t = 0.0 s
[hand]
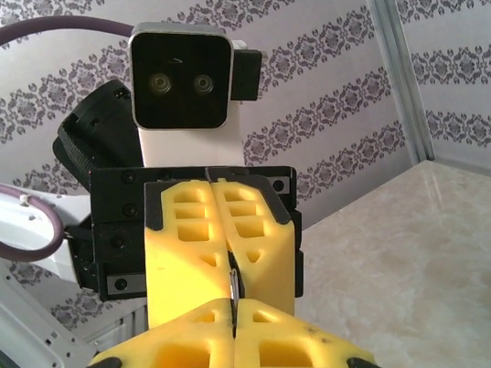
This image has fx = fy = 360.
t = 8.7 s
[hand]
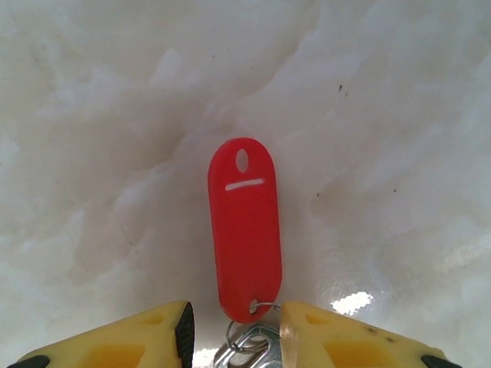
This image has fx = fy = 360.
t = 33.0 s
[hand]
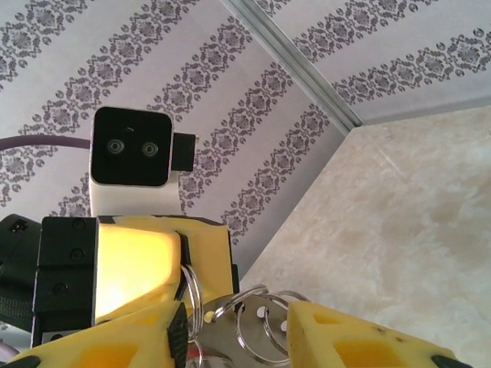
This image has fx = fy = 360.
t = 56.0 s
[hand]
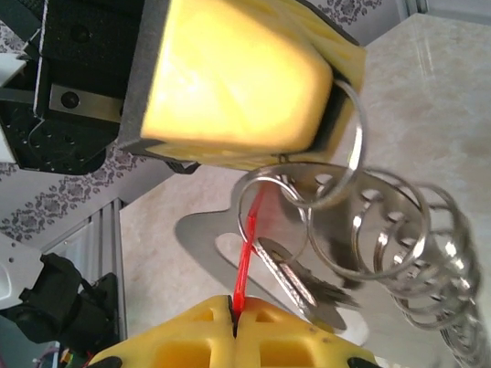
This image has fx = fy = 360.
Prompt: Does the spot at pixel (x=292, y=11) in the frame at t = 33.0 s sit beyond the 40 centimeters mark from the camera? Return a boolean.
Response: true

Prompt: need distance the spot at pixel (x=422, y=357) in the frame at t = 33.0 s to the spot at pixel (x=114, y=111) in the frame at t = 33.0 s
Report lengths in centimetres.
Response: 17.6

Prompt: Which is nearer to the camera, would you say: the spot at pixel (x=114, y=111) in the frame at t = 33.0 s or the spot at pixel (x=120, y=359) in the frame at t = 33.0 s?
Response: spot at pixel (x=120, y=359) in the frame at t = 33.0 s

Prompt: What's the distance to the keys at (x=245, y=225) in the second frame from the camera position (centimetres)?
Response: 9.4

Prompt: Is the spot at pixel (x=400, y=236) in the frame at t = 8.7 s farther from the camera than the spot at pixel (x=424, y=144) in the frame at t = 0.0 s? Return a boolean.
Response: false

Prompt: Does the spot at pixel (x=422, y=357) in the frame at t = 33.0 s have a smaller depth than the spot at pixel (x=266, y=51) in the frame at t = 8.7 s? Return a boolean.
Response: true

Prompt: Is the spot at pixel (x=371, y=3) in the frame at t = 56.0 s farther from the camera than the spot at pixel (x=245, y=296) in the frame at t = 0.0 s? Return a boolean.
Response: true

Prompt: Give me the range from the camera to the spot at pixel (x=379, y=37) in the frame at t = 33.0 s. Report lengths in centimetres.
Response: 62.9

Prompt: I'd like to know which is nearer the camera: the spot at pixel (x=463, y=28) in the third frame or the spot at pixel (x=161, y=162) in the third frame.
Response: spot at pixel (x=161, y=162) in the third frame

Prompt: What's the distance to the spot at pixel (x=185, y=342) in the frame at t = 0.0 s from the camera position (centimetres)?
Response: 7.0

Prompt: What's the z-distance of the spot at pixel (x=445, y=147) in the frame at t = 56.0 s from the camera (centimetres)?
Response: 45.0

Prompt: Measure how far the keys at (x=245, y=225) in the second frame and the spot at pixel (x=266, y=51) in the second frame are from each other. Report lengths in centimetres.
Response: 4.7

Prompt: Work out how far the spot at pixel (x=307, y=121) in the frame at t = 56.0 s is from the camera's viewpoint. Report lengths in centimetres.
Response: 6.6

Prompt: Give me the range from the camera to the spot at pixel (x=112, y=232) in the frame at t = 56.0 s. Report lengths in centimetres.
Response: 67.3

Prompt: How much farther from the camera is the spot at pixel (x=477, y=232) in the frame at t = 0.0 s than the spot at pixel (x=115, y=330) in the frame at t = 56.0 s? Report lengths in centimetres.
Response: 9.3

